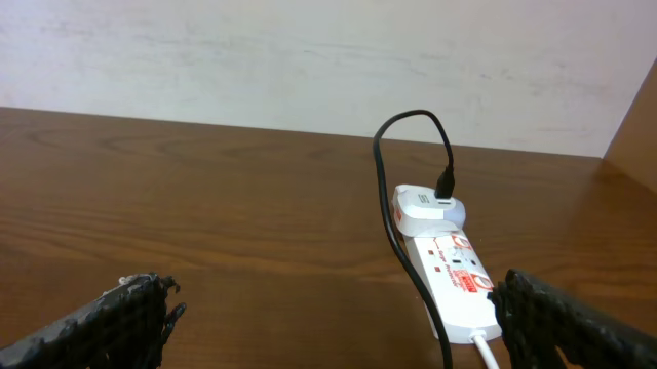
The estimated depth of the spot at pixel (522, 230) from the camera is 43.0 centimeters.
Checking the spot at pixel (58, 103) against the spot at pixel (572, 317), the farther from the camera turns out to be the spot at pixel (58, 103).
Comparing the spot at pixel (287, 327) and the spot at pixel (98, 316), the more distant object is the spot at pixel (287, 327).
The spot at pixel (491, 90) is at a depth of 58.7 centimeters.
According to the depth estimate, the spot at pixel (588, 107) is 60.2 centimeters from the camera.
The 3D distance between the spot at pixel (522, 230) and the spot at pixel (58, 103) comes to 78.1 centimeters.
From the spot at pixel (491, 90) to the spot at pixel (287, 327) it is 53.2 centimeters.
